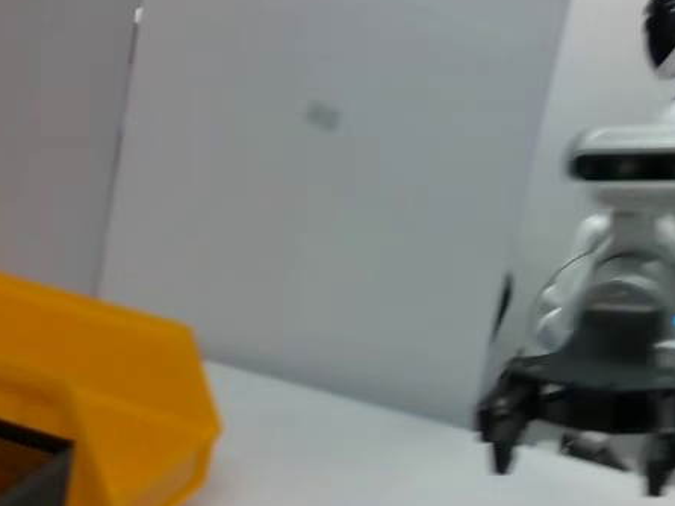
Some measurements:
Operator: is the yellow trash can seen at 44,381 further away than 200 millimetres from cam
Robot: yes
Operator: Not the pixel distance, the real one: how far is the yellow trash can seen at 44,381 from the spot at 121,487 (mm)? Just the number.
Robot: 154
Operator: The spot at 618,91 — depth (mm)? Just the number.
Robot: 2494
Operator: Next, the distance between the spot at 401,167 and the spot at 618,91. (Unit: mm) Just the number.
Robot: 1777
Operator: What's the range from the camera to the spot at 121,487 (mm)? Just the number.
Robot: 583
Operator: Which lies at a shorter distance from the camera: the spot at 304,117 or the spot at 497,431?
Robot: spot at 497,431
Operator: What's the as-the-crow-flies distance from the spot at 497,431 to the spot at 304,117 (mm)? Just the number.
Robot: 459
Operator: depth check: the spot at 371,456 vs the spot at 466,293, which is farther
Robot: spot at 466,293
